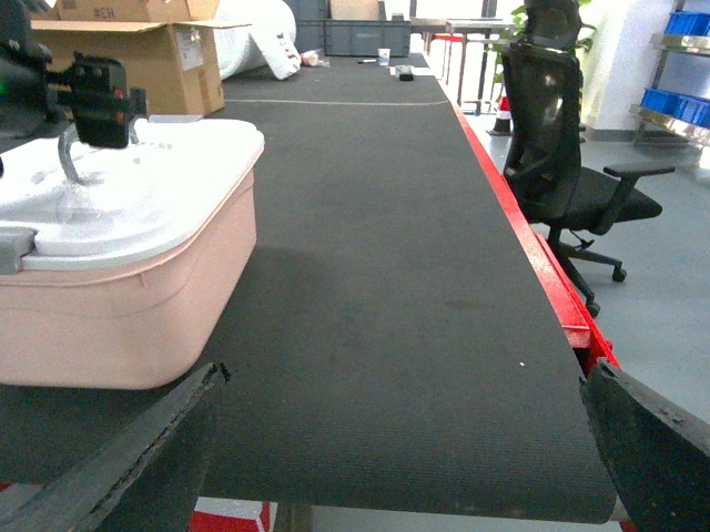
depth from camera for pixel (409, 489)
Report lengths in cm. 33.4 centimeters
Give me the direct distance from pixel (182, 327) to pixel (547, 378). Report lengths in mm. 320 millimeters
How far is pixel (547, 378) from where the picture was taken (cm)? 39.8 centimeters
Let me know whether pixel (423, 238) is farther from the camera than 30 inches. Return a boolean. false
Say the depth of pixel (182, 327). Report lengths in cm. 35.7 centimeters
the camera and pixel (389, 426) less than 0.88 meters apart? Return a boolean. true
